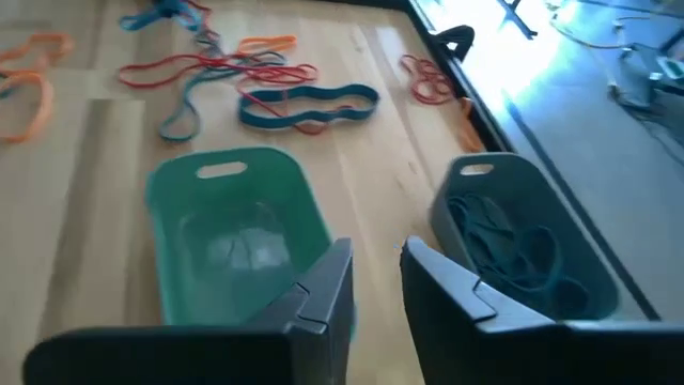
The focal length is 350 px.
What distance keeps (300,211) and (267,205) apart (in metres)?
0.041

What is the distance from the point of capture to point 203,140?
0.316 m

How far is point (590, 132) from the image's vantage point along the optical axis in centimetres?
214.1

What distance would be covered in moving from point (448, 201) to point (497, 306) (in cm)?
26.2

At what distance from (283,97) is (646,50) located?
3.707m

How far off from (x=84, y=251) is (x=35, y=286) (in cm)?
3.1

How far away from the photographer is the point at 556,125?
82.42 inches

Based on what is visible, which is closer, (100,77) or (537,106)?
(100,77)

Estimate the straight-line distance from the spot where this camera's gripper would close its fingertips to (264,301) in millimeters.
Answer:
165

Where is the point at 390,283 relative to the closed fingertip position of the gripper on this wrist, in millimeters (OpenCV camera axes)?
(24, 55, 173)

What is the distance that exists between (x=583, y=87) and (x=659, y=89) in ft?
2.036

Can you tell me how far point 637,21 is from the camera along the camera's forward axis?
10.836 feet

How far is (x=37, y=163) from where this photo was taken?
0.265 metres

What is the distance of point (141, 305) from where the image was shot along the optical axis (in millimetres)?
229

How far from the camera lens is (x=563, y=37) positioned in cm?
286.5

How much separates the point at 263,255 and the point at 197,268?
0.048 metres

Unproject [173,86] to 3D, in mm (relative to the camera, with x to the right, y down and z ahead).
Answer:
(-175, -107, 345)

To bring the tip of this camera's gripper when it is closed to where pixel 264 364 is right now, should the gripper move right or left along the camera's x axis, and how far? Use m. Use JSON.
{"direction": "left", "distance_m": 0.019}

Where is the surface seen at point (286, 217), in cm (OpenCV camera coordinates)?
(-4.9, 1.9, 27.9)

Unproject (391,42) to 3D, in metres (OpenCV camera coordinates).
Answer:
(0.062, -0.215, 0.493)

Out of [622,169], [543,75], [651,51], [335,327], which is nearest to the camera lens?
[335,327]

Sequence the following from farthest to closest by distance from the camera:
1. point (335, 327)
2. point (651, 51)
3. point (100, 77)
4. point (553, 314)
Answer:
point (651, 51) > point (100, 77) > point (553, 314) > point (335, 327)

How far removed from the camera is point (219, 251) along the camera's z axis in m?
0.259

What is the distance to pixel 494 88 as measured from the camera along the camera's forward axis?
85.73 inches

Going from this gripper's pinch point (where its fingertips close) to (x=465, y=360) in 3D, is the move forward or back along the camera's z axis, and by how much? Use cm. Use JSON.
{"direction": "back", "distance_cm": 4.8}

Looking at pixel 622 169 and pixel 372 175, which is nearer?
pixel 372 175
